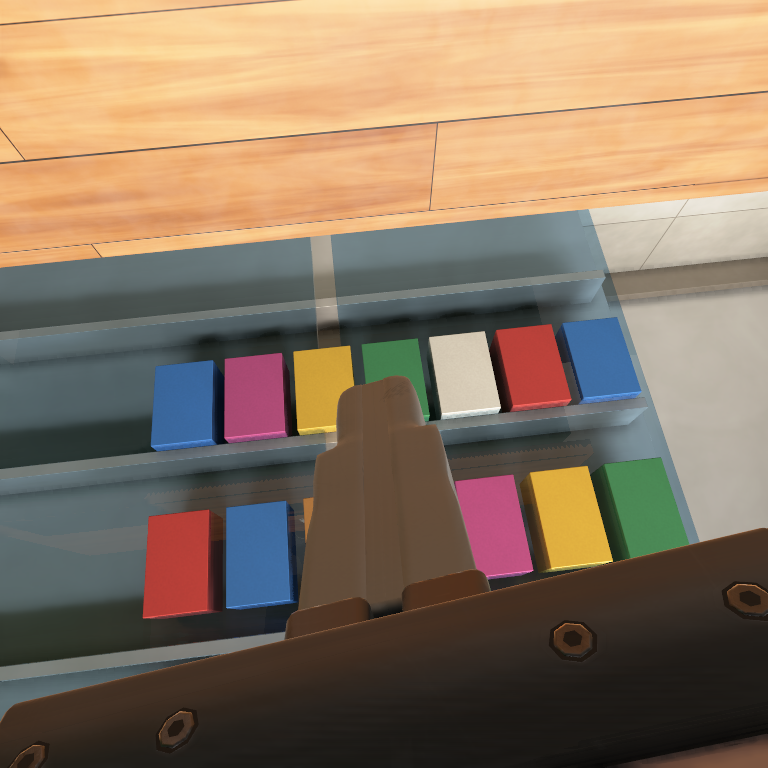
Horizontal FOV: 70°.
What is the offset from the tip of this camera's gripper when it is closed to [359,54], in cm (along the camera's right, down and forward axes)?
(-2.4, -32.3, 36.9)

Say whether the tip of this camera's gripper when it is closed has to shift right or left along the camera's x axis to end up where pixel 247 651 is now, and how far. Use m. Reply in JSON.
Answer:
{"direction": "left", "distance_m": 0.017}

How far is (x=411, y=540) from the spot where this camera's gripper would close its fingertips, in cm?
6.6

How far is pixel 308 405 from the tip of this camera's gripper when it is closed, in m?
1.25

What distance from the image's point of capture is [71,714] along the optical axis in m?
0.07

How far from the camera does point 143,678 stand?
67 mm

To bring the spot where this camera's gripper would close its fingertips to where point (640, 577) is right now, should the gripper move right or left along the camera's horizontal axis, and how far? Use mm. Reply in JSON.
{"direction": "right", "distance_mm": 27}

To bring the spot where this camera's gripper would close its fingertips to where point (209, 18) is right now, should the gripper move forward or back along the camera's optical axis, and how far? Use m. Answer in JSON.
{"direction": "forward", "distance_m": 0.324}

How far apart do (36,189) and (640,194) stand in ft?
2.48

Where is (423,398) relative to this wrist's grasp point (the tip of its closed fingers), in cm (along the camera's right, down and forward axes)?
(9.9, 2.5, 123.6)

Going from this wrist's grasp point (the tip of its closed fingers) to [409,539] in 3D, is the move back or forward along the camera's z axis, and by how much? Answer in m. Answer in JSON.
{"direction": "back", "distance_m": 0.064}

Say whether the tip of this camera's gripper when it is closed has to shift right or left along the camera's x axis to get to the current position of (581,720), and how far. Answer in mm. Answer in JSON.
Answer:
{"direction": "right", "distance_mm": 17}

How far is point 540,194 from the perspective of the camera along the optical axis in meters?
0.73

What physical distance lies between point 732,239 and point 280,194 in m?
2.32

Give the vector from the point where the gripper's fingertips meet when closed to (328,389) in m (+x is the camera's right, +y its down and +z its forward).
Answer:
(-0.142, 0.003, 1.249)

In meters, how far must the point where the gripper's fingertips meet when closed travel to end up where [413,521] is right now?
0.06

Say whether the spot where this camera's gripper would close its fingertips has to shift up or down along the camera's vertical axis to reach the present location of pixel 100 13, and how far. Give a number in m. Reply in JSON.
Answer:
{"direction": "up", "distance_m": 0.323}

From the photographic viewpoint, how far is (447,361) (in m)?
1.43

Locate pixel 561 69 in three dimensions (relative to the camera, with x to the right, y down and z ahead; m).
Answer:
(0.181, -0.320, 0.561)

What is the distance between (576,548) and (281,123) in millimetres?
1067
